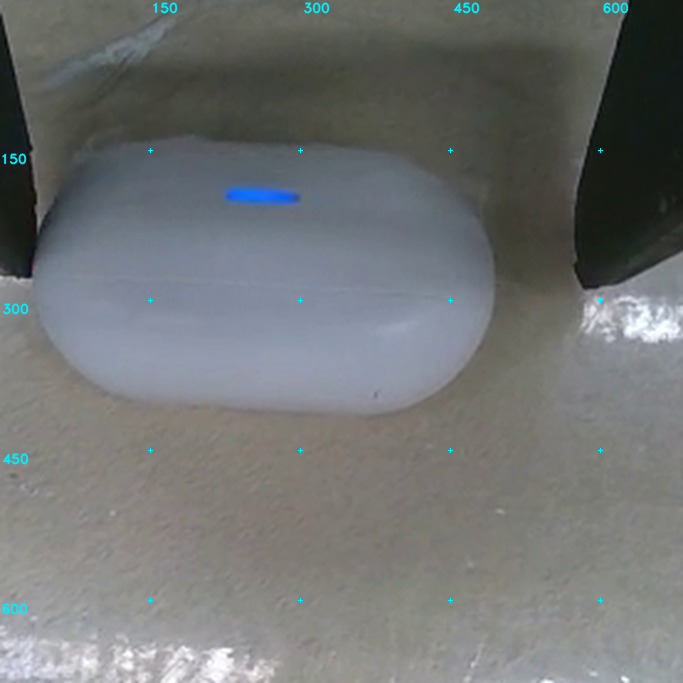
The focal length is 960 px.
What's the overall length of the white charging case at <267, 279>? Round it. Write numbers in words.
seven centimetres
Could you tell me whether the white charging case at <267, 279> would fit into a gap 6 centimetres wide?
yes
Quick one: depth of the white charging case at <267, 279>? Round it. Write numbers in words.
thirteen centimetres
